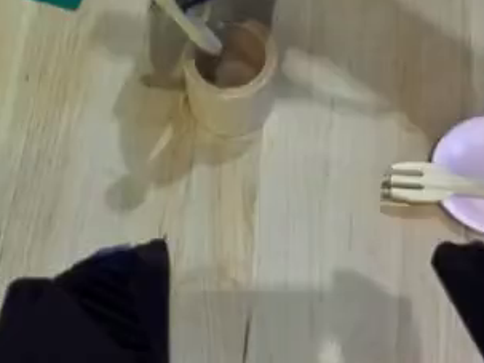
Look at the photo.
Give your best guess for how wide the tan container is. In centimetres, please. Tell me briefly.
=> Best guess: 5.2 centimetres.
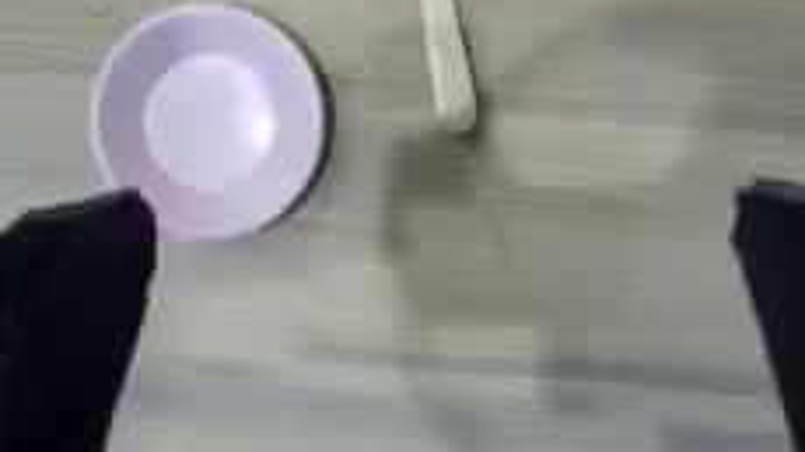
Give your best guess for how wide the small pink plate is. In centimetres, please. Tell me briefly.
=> Best guess: 7.8 centimetres.
